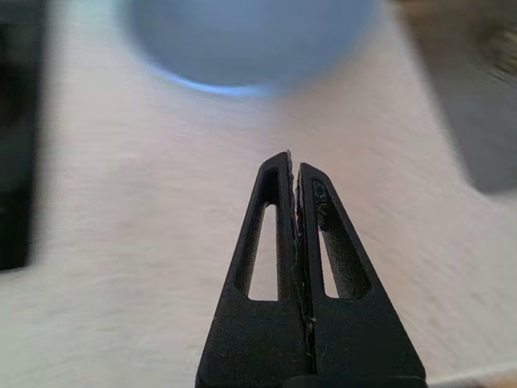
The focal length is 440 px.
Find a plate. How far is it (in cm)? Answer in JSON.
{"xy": [250, 15], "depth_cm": 38.3}
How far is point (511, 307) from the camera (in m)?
0.252
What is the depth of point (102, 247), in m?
0.288
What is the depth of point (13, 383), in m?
0.255
